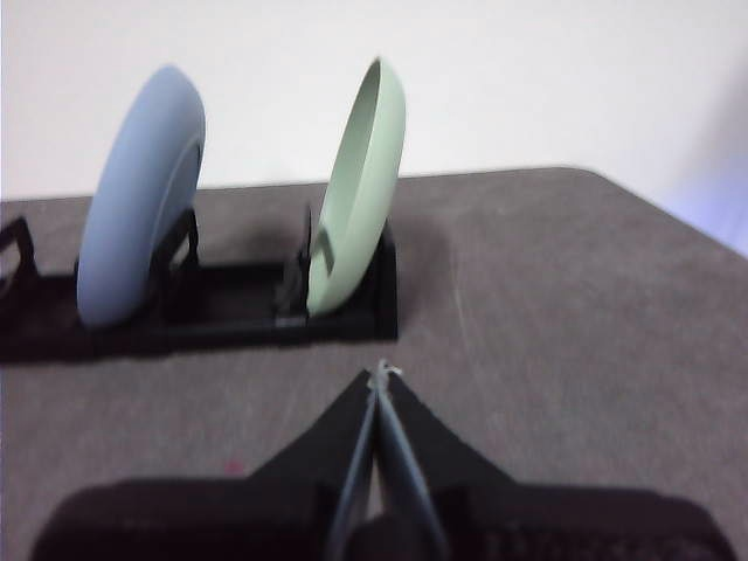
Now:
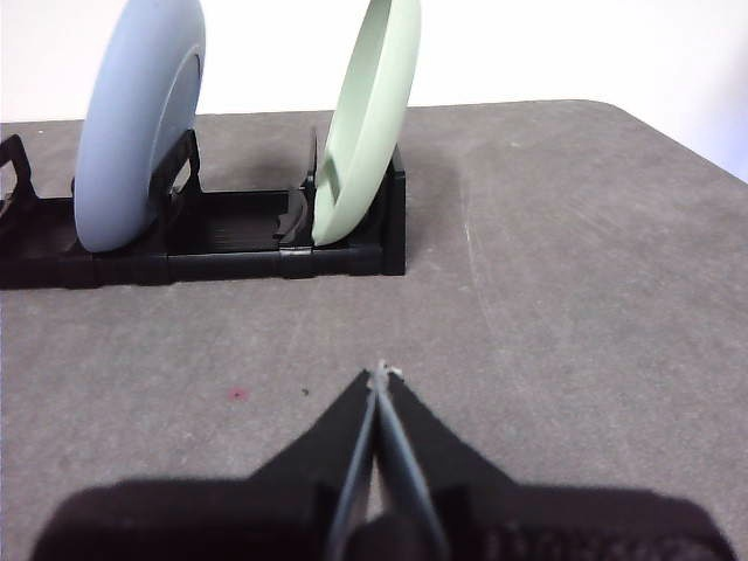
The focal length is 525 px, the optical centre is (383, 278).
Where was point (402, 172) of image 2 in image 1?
[393, 240]
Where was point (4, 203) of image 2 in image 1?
[5, 282]
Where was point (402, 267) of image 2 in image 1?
[395, 333]
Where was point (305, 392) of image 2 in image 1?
hidden
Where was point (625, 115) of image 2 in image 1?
[605, 181]
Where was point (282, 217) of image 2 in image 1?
[277, 288]
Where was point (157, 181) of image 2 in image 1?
[157, 258]
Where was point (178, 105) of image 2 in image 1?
[178, 190]
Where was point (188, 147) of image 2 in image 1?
[188, 226]
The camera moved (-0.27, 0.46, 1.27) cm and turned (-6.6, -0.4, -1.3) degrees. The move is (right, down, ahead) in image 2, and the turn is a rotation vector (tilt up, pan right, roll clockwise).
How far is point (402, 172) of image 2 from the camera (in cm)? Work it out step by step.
Same point in image 1: (393, 240)
Lens distortion: small
Corrected for the turn = (393, 240) rotated by (6.6, 0.4, 1.3) degrees = (398, 179)
Shift in y = 179 - 172 = 7 px, too small to triangulate
Depth by eye: about 35.1 cm
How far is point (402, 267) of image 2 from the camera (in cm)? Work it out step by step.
Same point in image 1: (395, 333)
Lens distortion: small
Corrected for the turn = (395, 333) rotated by (6.6, 0.4, 1.3) degrees = (398, 273)
Shift in y = 273 - 267 = 6 px, too small to triangulate
Depth by eye: about 38.5 cm
